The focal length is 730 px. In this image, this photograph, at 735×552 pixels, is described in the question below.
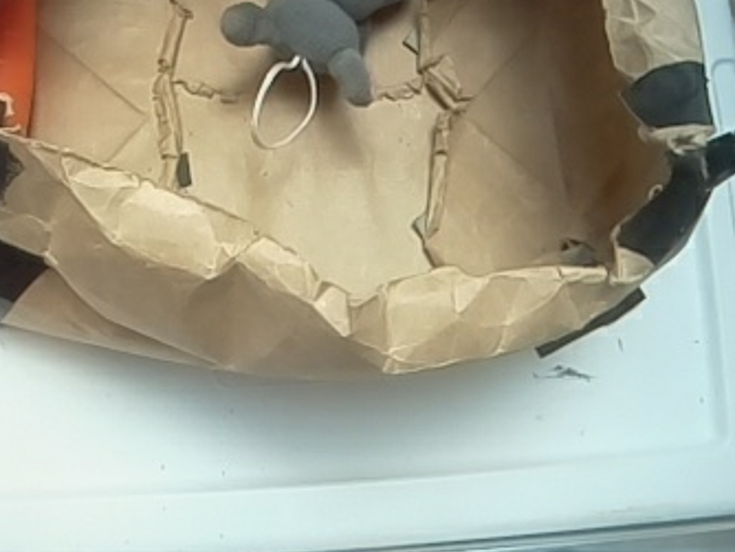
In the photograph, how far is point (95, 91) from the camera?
28.8cm

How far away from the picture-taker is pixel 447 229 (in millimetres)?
307

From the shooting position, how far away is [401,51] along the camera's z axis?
319mm

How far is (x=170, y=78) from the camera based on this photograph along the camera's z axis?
296 mm

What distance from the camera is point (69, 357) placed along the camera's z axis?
27.2cm

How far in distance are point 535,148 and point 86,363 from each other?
20.2cm

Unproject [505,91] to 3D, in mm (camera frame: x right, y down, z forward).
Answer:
(56, -75, 323)

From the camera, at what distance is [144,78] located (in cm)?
29.4

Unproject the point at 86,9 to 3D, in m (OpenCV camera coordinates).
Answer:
(-0.113, -0.112, 0.294)

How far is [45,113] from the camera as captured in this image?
28.1cm

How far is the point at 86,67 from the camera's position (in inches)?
11.40

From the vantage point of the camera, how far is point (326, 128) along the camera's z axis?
1.002ft

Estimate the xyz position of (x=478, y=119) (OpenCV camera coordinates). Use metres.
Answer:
(0.045, -0.063, 0.319)
